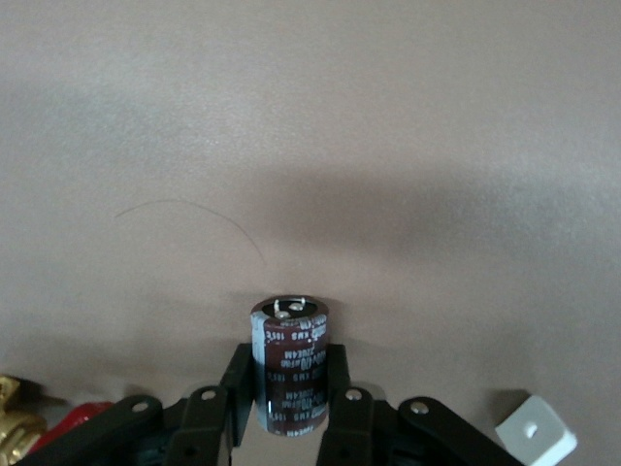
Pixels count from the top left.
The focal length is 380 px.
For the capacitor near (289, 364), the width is 3 cm.
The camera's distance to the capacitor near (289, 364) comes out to 14 cm.
